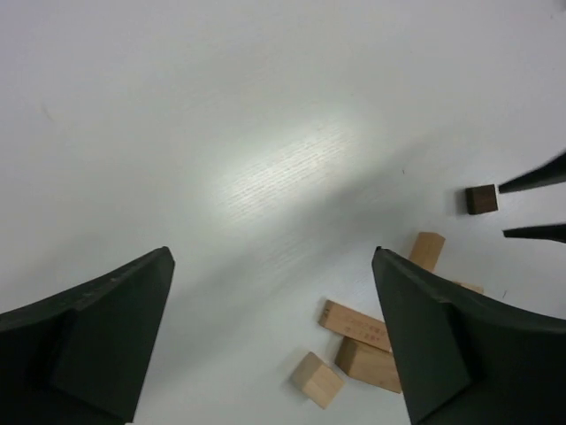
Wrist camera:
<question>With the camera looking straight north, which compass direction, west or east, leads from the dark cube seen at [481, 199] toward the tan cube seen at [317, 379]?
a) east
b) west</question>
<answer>b</answer>
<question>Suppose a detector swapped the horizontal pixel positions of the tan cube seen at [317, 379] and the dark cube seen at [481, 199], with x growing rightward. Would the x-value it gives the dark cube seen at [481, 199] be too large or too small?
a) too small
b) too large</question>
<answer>a</answer>
